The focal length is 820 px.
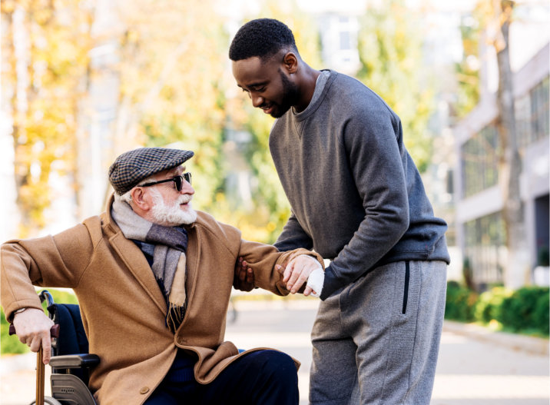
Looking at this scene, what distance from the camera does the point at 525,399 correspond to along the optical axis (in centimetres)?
772

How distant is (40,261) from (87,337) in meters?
0.59

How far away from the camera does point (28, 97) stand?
14523 mm

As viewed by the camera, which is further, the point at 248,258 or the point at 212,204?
the point at 212,204

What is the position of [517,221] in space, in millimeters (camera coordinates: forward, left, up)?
(16172, -4766, -378)

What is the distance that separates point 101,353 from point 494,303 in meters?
12.9

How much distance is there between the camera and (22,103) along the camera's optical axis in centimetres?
1416

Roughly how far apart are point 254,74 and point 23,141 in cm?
1138

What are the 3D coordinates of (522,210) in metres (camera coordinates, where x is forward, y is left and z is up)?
(16.12, -4.86, -0.17)

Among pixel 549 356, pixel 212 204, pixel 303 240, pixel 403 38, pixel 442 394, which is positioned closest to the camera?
pixel 303 240

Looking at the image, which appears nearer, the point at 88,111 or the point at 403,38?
the point at 88,111

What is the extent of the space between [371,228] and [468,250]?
36.6 meters

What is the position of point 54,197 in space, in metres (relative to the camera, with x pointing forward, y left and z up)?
(15.24, 4.08, 0.09)

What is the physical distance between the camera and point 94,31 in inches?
661

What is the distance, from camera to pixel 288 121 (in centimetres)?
341

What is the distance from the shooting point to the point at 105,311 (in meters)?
3.46

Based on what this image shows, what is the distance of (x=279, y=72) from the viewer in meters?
3.14

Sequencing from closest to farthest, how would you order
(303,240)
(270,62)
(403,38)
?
(270,62)
(303,240)
(403,38)

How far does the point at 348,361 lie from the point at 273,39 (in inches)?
53.7

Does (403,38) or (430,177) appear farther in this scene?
(430,177)

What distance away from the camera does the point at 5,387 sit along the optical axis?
9.09 metres

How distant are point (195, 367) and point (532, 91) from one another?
77.5 feet

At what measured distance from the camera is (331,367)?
348 cm
